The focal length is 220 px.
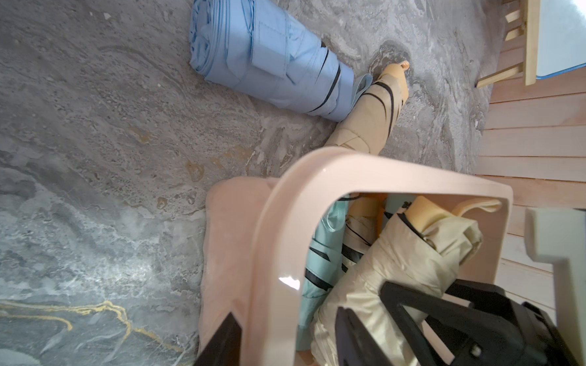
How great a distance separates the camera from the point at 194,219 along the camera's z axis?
0.587ft

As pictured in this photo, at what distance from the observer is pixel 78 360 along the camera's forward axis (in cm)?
14.4

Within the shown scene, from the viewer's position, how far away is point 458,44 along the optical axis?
0.43 meters

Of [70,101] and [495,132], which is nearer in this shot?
[70,101]

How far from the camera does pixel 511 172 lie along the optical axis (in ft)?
1.90

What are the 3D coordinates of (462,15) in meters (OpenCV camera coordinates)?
(0.310, -0.286, 0.420)

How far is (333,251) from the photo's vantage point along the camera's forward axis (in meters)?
0.20

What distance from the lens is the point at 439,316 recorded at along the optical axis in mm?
146

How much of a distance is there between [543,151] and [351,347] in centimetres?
75.6

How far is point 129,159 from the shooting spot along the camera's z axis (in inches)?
5.90

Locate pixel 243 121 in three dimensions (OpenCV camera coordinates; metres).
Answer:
(-0.043, -0.050, 0.195)

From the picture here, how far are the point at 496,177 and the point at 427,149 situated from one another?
1.164 feet

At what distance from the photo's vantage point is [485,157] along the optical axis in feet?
2.02

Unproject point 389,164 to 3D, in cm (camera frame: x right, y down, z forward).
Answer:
(4.0, -0.7, 9.3)

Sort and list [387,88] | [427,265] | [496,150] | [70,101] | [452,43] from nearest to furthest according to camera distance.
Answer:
[70,101] < [427,265] < [387,88] < [452,43] < [496,150]

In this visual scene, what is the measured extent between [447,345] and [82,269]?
251mm

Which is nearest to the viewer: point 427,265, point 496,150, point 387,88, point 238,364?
point 238,364

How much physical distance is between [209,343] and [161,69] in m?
0.16

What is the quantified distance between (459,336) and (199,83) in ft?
0.82

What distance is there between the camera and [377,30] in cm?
28.3

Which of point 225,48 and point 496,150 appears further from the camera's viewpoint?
point 496,150

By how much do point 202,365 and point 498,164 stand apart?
0.79 metres

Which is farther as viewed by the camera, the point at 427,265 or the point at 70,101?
the point at 427,265
